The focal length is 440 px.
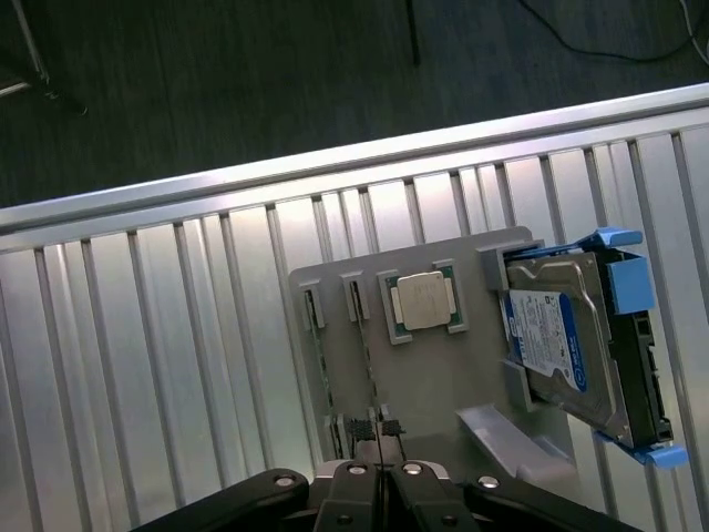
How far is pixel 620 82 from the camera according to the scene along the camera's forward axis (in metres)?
1.28

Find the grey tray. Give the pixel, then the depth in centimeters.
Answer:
(334, 278), 36.3 centimeters

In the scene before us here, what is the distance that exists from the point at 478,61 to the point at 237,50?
69.2 cm

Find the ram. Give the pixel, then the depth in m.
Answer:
(365,347), 0.354 m

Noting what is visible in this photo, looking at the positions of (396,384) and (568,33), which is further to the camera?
(568,33)

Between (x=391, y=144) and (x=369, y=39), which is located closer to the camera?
(x=391, y=144)

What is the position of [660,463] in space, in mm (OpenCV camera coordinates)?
(146, 92, 205)

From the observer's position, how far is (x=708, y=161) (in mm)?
382

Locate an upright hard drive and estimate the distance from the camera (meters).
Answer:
[576, 349], 0.249 meters

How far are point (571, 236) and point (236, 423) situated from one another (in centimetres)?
32.7

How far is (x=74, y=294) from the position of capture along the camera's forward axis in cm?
36.5

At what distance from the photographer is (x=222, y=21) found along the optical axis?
124.1 cm

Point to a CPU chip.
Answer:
[423,303]

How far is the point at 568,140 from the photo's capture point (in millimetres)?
378

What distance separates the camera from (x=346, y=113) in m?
1.23

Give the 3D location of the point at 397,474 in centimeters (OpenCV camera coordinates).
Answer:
(1.1, 5.0, 10.7)

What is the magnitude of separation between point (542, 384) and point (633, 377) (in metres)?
0.09

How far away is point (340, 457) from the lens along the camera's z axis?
0.34 m

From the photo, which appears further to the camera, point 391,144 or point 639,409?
point 391,144

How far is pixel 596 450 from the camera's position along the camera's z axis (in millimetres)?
373

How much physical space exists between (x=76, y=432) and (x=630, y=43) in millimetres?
1623
